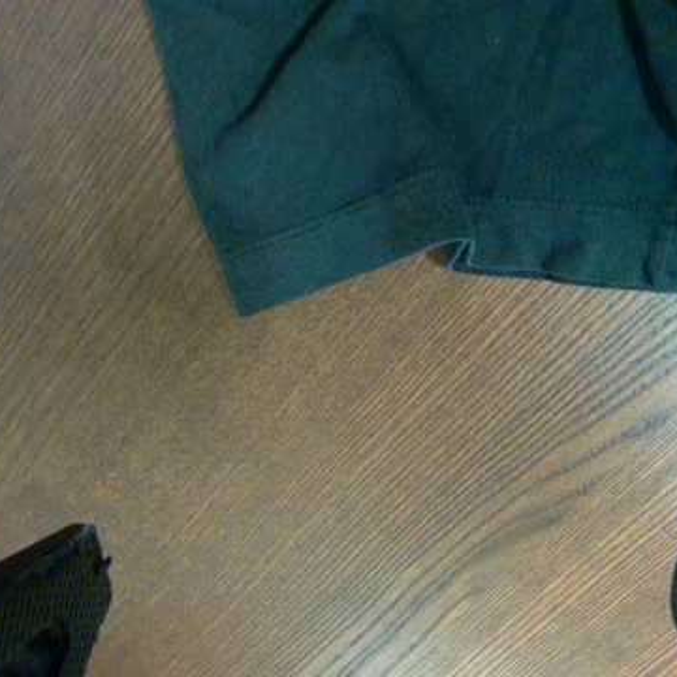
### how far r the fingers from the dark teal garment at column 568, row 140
15.4 cm

